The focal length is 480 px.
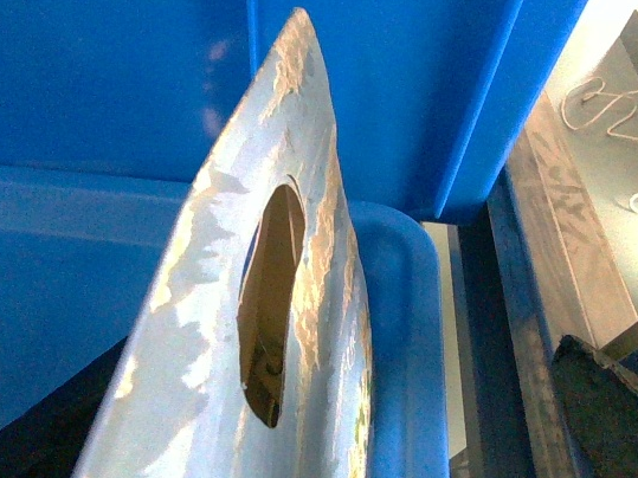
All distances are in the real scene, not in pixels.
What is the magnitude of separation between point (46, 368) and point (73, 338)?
17 millimetres

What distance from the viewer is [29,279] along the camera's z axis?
246 millimetres

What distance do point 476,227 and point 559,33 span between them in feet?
0.392

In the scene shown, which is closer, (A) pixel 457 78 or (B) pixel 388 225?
(A) pixel 457 78

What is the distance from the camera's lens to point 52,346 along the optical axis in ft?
0.732

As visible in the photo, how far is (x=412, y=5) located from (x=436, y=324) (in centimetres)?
12.7

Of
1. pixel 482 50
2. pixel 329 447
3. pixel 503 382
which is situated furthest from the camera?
pixel 503 382

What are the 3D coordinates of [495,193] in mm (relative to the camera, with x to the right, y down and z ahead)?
(100, -26, 269)

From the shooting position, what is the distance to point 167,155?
243 millimetres

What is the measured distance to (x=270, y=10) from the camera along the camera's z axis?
18.0 cm

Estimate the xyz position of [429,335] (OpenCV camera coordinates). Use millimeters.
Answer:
(46, 40, 198)

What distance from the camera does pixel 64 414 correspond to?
0.071 meters

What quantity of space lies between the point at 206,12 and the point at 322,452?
6.41 inches

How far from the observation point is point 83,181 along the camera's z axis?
0.254 metres

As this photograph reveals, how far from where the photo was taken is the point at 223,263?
0.222 feet

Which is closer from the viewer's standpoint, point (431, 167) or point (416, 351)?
point (416, 351)

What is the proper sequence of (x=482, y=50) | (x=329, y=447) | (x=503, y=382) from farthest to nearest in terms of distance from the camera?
1. (x=503, y=382)
2. (x=482, y=50)
3. (x=329, y=447)

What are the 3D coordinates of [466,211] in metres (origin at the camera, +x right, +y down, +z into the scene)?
(0.083, -0.016, 0.266)

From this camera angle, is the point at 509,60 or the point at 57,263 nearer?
the point at 509,60

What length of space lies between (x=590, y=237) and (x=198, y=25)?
0.795 ft

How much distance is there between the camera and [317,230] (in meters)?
0.112

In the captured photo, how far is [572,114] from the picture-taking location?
4.893ft

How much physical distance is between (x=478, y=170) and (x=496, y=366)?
0.098 m
